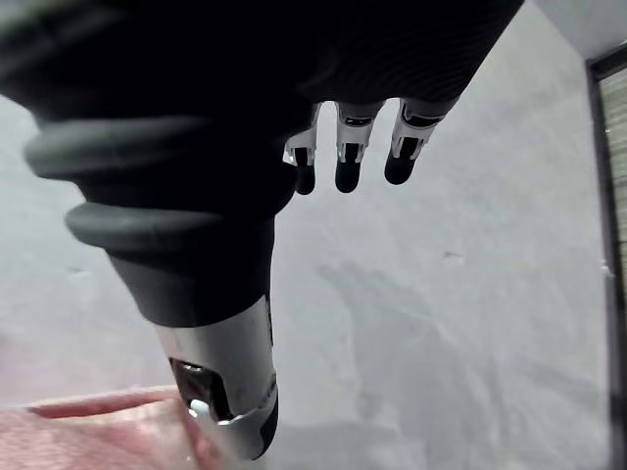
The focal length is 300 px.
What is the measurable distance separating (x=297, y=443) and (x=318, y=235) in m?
0.18

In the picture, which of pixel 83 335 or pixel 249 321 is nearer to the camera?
pixel 249 321

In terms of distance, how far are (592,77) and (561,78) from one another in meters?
0.06

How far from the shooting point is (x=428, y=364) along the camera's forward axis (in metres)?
0.32

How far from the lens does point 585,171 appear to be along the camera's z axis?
622mm

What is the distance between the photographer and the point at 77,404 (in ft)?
0.60

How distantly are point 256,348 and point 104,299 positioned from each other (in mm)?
180

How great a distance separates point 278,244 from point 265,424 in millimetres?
189

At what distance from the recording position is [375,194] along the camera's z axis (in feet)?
1.09

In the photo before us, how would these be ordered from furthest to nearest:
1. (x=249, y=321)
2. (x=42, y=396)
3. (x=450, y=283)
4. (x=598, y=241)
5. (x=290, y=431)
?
(x=598, y=241)
(x=450, y=283)
(x=290, y=431)
(x=42, y=396)
(x=249, y=321)

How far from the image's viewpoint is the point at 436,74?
6.7 centimetres

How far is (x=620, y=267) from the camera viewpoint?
22.19 inches

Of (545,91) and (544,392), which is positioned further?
(545,91)

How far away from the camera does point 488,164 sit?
44.8cm

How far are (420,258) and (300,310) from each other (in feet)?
0.55

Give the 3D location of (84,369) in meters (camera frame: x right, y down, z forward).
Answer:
(-0.141, 0.079, 0.188)

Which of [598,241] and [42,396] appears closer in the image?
[42,396]

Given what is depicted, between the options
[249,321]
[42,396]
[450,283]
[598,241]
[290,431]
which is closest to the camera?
[249,321]

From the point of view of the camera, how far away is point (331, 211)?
11.89 inches

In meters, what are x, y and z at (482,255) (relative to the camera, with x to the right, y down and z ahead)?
(0.238, 0.012, 0.396)

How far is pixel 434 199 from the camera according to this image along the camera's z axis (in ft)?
1.24

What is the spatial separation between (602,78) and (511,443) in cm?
81.0

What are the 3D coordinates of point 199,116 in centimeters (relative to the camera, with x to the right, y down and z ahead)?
(-1.5, -1.9, 4.3)
